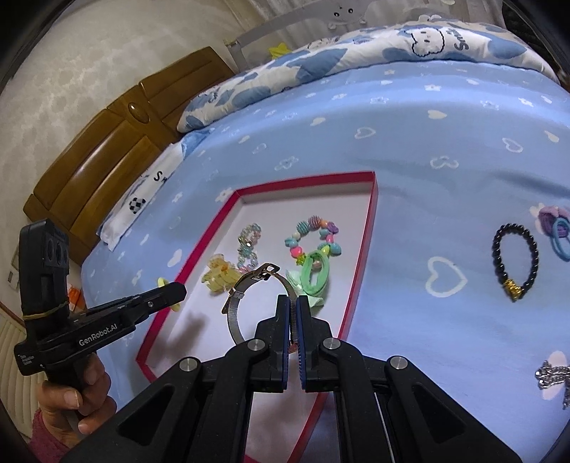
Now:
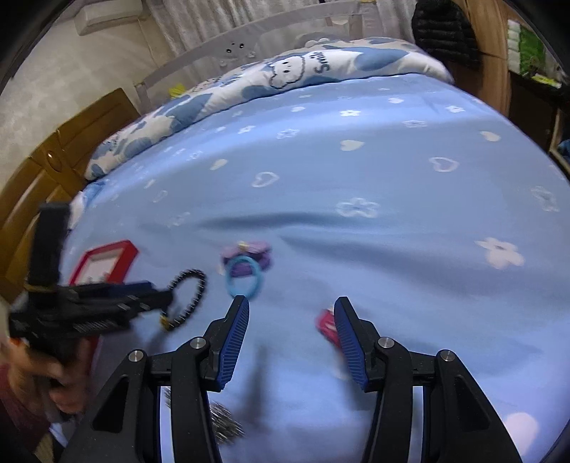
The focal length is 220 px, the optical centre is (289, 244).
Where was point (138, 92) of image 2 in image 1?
[231, 50]
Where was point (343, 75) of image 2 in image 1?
[479, 57]
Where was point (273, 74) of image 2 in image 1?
[414, 41]
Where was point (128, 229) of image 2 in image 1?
[322, 164]
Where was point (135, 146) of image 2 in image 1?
[248, 96]
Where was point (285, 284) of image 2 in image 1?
out of view
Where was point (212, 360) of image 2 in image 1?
on the gripper
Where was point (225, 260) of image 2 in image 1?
[546, 219]
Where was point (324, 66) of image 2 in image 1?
[463, 44]
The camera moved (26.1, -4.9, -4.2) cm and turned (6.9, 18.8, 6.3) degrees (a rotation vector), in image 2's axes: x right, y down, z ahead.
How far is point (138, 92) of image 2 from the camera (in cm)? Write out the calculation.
Match in image 1: (231, 50)
Lens distortion: too large to triangulate
Estimated depth ≈ 118.9 cm
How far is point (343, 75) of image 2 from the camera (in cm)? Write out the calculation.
Match in image 1: (479, 57)
Lens distortion: too large to triangulate
Estimated depth ≈ 62.2 cm
